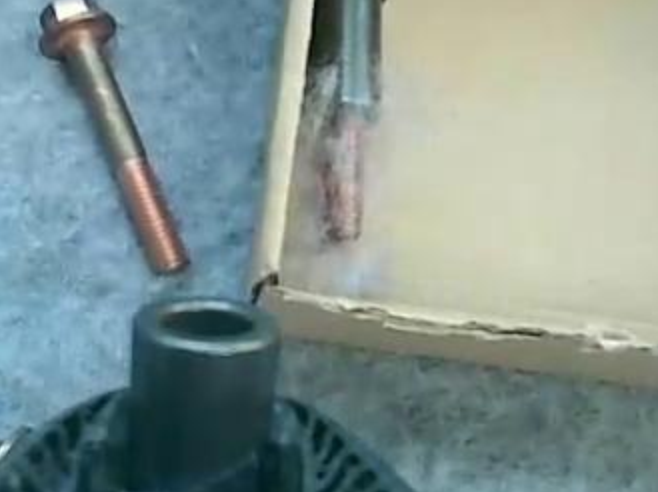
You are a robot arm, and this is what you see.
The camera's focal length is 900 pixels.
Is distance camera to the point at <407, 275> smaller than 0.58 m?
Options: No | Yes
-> Yes
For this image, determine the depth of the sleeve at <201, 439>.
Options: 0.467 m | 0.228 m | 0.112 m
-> 0.112 m
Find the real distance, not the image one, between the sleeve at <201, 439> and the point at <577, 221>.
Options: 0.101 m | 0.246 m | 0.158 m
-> 0.158 m
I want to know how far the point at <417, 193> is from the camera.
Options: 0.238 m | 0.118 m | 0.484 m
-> 0.238 m
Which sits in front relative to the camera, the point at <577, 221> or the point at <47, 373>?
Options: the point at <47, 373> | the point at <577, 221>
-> the point at <47, 373>
